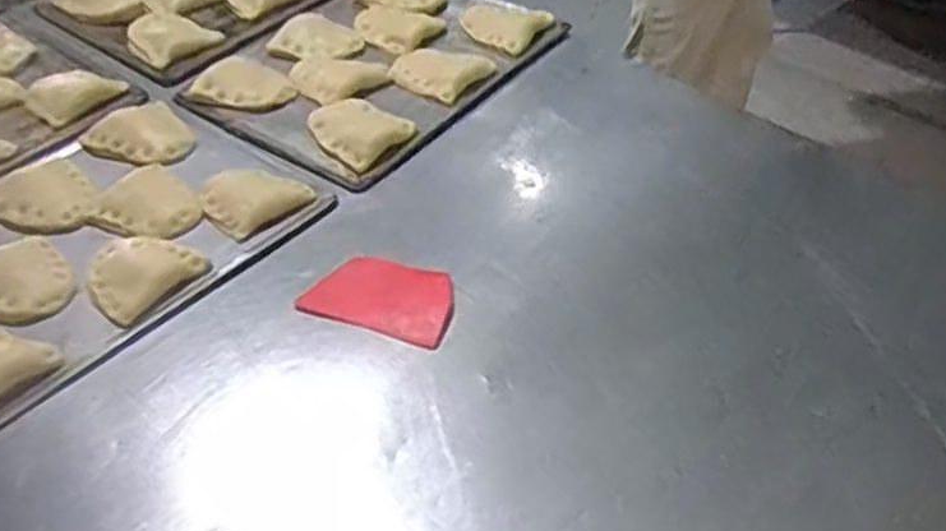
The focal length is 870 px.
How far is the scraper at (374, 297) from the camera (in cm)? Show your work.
Endpoints: (299, 296), (442, 340)
Physical span ≈ 14.9 cm
Span in pixels = √((442 - 299)² + (340 - 296)²) = 150 px
Depth = focal length · physical span / span in pixels = 870 · 14.9 / 150 = 86.4 cm
